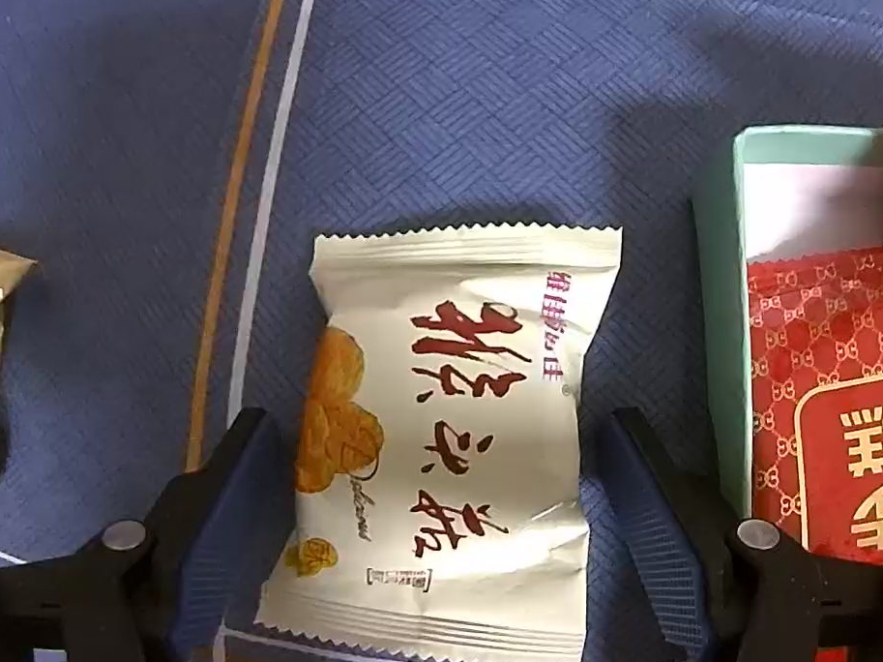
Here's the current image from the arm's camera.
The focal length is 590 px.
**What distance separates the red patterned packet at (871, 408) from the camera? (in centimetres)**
The red patterned packet at (871, 408) sits 8.7 cm from the camera.

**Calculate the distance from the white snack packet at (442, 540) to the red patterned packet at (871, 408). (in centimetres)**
The white snack packet at (442, 540) and the red patterned packet at (871, 408) are 8.4 cm apart.

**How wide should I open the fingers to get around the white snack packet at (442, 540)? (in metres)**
The white snack packet at (442, 540) has a width of 0.051 m.

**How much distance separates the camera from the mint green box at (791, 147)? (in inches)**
The estimated depth of the mint green box at (791, 147) from the camera is 4.1 in.

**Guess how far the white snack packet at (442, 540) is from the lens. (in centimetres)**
The white snack packet at (442, 540) appears at a camera distance of 9.7 cm.

